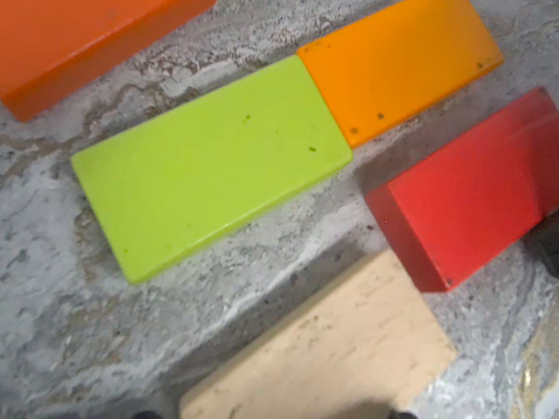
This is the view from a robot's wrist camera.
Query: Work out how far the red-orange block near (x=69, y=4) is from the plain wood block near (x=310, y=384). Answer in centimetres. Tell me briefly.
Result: From the red-orange block near (x=69, y=4) to the plain wood block near (x=310, y=384) it is 9.3 centimetres.
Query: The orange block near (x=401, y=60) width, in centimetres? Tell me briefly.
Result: The orange block near (x=401, y=60) measures 2.7 centimetres across.
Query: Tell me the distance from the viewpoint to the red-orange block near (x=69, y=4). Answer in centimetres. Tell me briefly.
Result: From the viewpoint of this photo, the red-orange block near (x=69, y=4) is 9.6 centimetres away.
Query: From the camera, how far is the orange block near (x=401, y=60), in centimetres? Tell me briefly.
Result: The orange block near (x=401, y=60) is at a depth of 11.2 centimetres.
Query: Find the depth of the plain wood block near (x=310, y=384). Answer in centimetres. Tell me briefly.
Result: The distance between the lens and the plain wood block near (x=310, y=384) is 9.0 centimetres.
